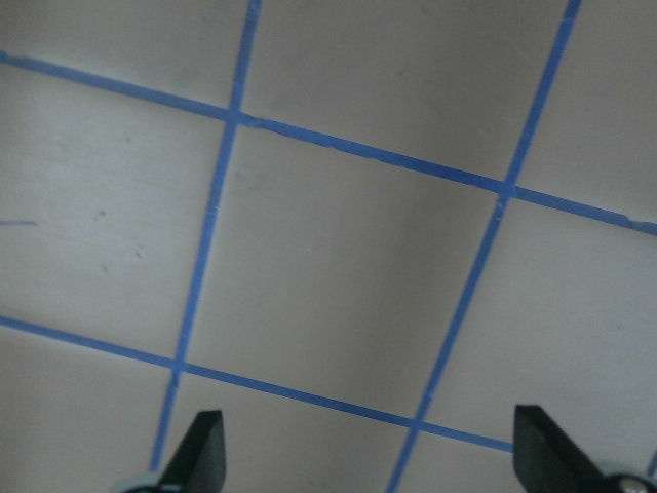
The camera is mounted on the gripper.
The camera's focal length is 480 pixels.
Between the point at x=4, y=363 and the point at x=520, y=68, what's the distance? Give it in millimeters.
It's about 554 millimeters.
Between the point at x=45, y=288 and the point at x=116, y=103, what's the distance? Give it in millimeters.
It's about 191 millimeters.
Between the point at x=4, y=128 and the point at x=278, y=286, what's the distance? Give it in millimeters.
It's about 276 millimeters.
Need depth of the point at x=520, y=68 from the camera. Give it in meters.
Looks like 0.376 meters.
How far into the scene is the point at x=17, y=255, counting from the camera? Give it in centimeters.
It's 44.5 centimeters away.
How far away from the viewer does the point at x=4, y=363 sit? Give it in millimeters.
480 millimeters.
